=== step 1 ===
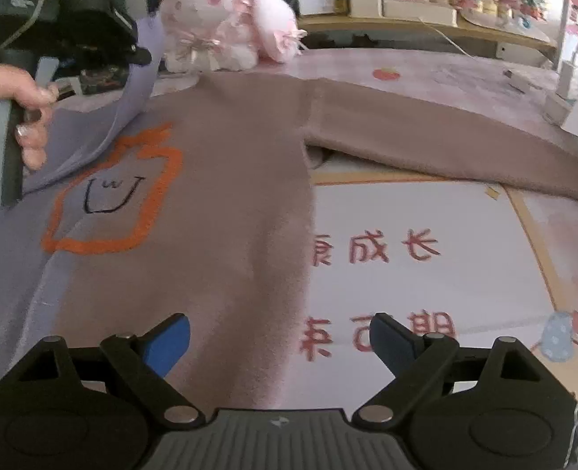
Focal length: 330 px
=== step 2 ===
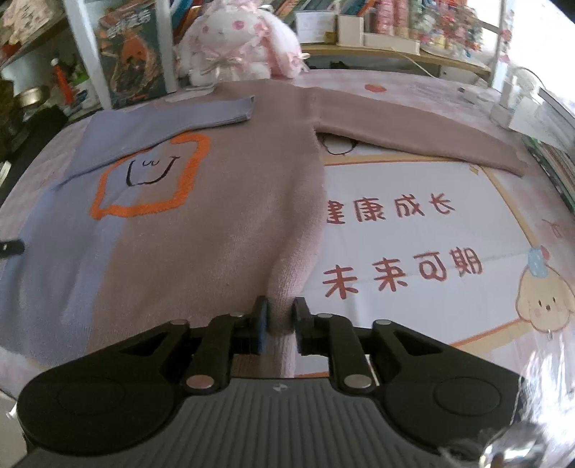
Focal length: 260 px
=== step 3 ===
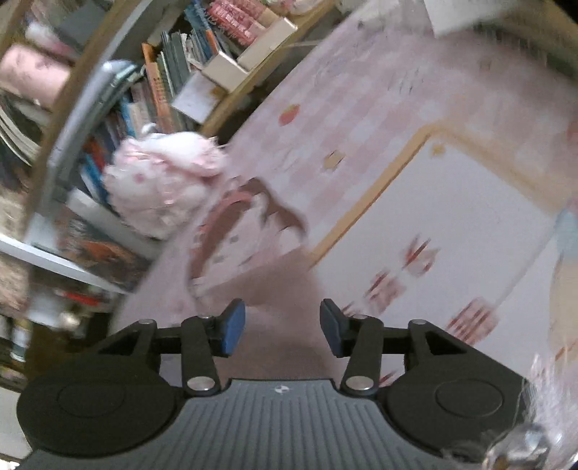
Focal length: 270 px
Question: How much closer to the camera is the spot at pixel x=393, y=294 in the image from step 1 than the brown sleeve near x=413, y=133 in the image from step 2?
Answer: 0.083 meters

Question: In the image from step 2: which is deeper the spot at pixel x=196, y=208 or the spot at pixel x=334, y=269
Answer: the spot at pixel x=196, y=208

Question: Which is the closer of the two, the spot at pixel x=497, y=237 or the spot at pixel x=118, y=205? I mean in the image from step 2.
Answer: the spot at pixel x=497, y=237

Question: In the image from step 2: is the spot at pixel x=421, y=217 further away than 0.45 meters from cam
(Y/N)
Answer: N

